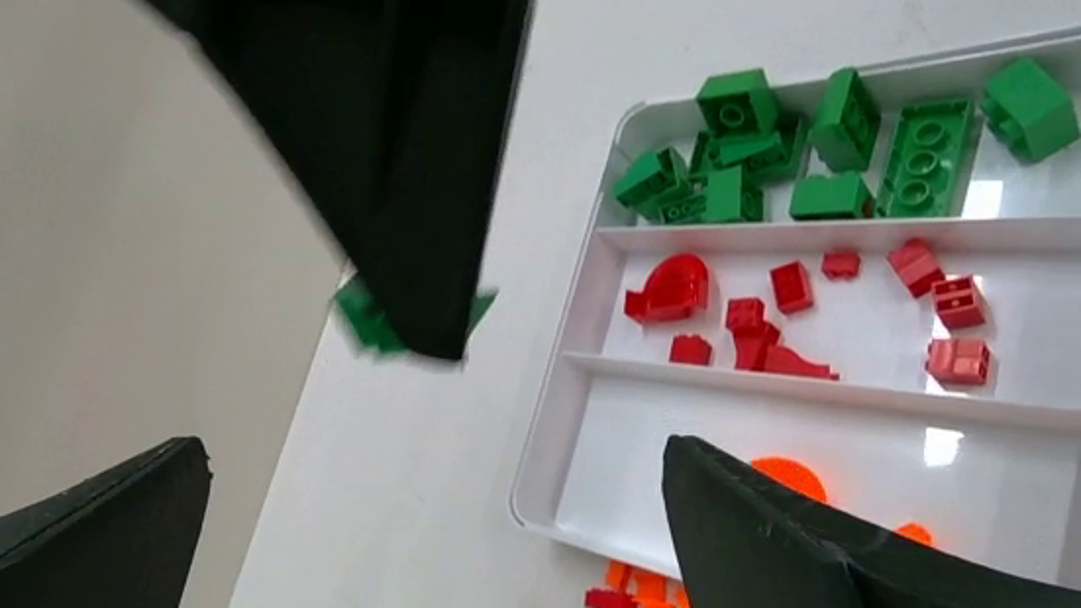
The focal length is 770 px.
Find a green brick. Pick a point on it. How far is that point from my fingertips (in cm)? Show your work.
Where the fingertips would meet: pixel (428, 453), depth ≈ 14.9 cm
Green brick: pixel (930, 153), depth ≈ 36.8 cm
Ahead = object depth - fingertip depth = 36.8 - 14.9 = 21.9 cm
Right of the fingertips ≈ 23.4 cm
Down from the fingertips ≈ -12.1 cm
Total distance = √(ahead² + right² + down²) = √(21.9² + 23.4² + (-12.1)²) = 34.3 cm
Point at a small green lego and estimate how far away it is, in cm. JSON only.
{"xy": [821, 197], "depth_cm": 37.7}
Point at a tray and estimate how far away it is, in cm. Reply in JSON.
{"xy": [978, 465], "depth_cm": 32.3}
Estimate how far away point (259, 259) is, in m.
0.661
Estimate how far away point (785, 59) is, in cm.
46.7
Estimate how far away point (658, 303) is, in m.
0.442
